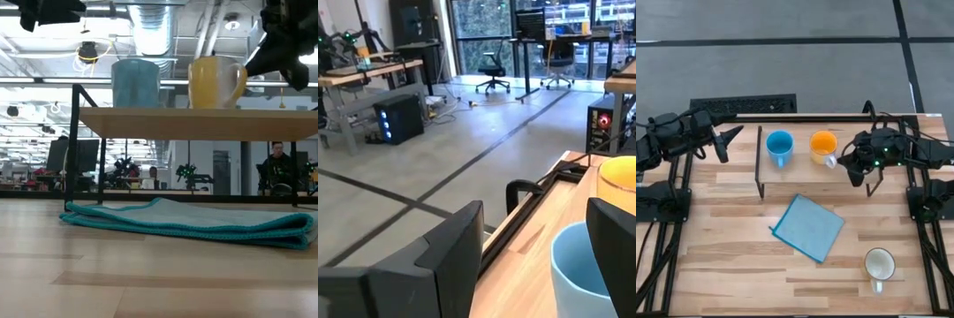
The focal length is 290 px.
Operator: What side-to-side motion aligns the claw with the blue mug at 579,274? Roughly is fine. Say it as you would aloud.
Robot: Fifty-seven millimetres to the right
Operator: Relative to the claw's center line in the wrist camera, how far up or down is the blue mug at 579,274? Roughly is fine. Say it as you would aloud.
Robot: One hundred thirty-five millimetres down
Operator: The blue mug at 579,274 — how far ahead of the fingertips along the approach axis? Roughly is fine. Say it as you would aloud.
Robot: One hundred nineteen millimetres
